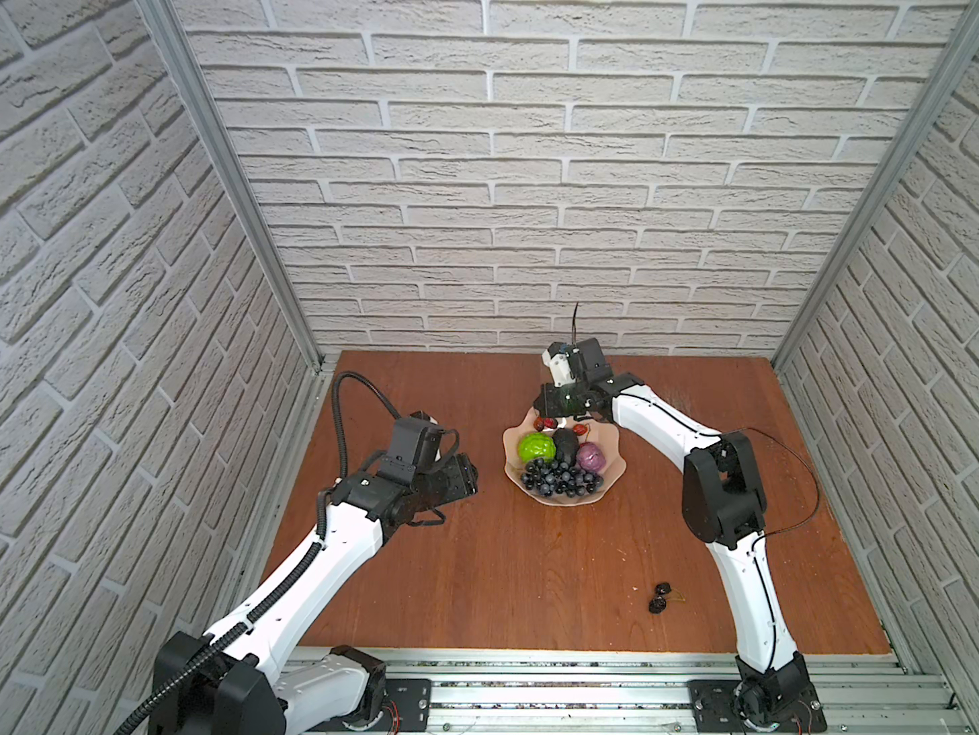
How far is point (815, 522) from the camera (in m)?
0.97
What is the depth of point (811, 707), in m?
0.76
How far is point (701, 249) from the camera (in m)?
1.05
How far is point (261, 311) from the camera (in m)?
1.03
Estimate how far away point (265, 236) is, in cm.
98.9
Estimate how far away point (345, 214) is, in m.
0.98
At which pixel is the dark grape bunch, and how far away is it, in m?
(549, 478), 0.919 m
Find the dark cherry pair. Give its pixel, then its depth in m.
(661, 590), 0.857 m
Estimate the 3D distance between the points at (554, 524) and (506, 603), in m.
0.17
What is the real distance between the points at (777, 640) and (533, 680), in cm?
37.5
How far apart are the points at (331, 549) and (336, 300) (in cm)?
79.9
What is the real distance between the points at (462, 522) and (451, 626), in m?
0.19
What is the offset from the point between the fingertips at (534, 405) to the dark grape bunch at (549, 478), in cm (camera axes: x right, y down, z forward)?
2.6, 13.8, -11.1
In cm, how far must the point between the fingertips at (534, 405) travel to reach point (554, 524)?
24.9
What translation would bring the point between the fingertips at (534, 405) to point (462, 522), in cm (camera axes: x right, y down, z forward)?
-14.3, 23.0, -7.3
